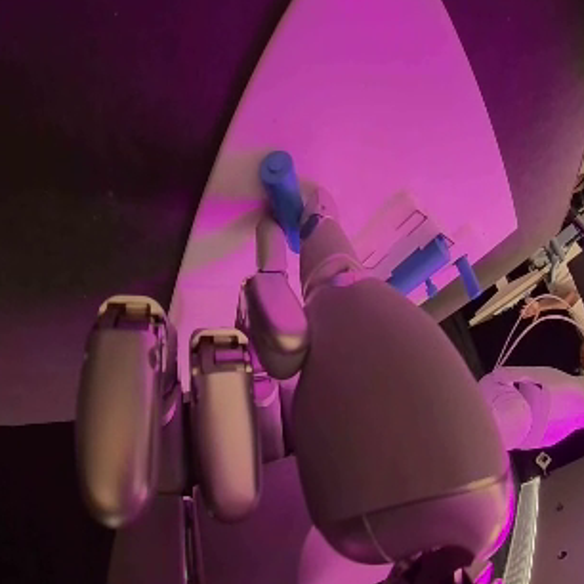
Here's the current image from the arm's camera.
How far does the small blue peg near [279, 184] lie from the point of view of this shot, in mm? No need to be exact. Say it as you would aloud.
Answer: One hundred one millimetres
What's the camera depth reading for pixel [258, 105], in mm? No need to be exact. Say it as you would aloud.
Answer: Eighty-four millimetres
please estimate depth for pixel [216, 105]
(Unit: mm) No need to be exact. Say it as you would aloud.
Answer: Eighty-three millimetres
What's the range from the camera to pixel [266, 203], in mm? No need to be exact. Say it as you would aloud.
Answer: One hundred twenty-two millimetres
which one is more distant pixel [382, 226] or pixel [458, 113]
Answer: Pixel [382, 226]
